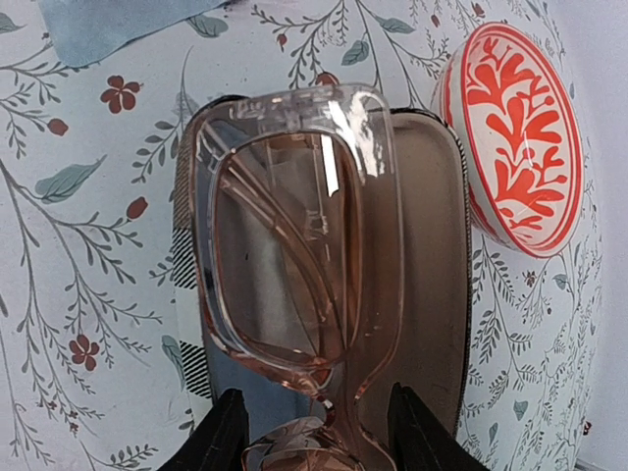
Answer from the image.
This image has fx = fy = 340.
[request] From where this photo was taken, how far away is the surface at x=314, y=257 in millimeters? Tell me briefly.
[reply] The surface at x=314, y=257 sits about 76 mm away.
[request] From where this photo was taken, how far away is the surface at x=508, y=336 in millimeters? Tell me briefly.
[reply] The surface at x=508, y=336 sits about 207 mm away.
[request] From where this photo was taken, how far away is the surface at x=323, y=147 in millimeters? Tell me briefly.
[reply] The surface at x=323, y=147 sits about 77 mm away.
